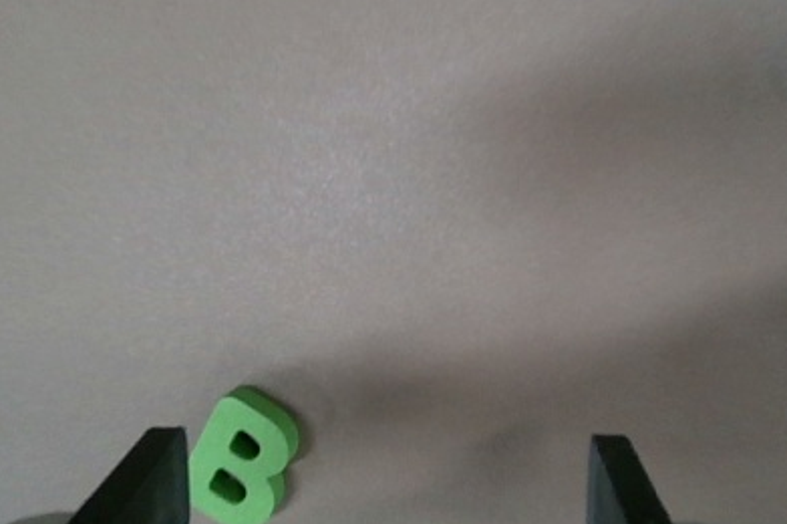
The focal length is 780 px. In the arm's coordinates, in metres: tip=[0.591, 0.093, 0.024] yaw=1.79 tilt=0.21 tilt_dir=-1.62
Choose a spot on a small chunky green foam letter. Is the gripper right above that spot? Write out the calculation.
Small chunky green foam letter: pixel (250, 442)
Where the gripper would land: (418, 432)
Error right in the picture ~ -0.044 m
Error up in the picture ~ -0.006 m
Picture right, in the arm's axes = (cos(yaw), sin(yaw)) = (cos(1.79), sin(1.79)) = (-0.217, 0.976)
Picture up, in the arm's axes = (-sin(yaw), cos(yaw)) = (-0.976, -0.217)
Move = error right * picture right + error up * picture up = -0.044 * (-0.217, 0.976) + (-0.006) * (-0.976, -0.217) = (0.015, -0.042) m
Goal = tip + move = (0.591, 0.093) + (0.015, -0.042) = (0.606, 0.051) m
Length of the move = sqrt(0.015**2 + (-0.042)**2) = 0.045 m
Lined up (within 0.02 m)? 0.045 >= 0.02, so no
